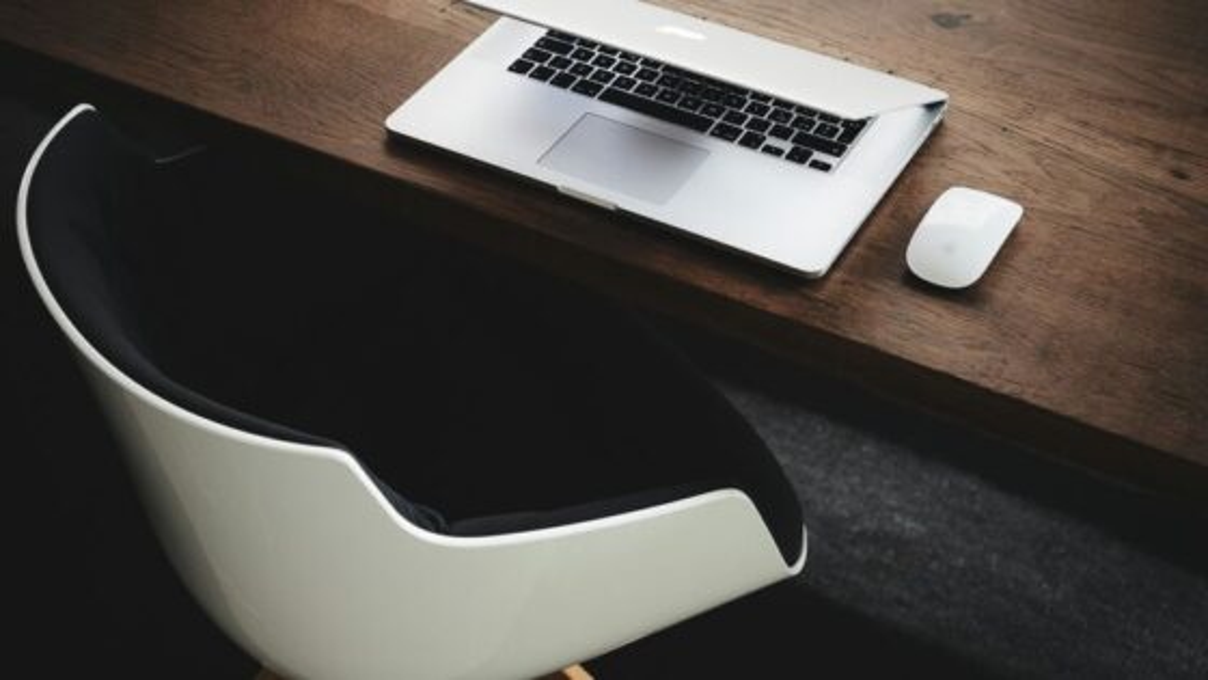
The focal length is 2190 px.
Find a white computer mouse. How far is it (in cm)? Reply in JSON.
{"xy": [961, 236], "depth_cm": 157.4}
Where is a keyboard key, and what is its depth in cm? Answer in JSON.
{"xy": [656, 111], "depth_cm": 170.5}
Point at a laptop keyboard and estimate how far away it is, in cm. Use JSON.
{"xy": [691, 100], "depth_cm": 171.2}
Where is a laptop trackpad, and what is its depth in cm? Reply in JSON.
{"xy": [624, 158], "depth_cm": 166.2}
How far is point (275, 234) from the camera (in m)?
1.757
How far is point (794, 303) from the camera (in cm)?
156.6
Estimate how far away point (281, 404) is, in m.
1.766
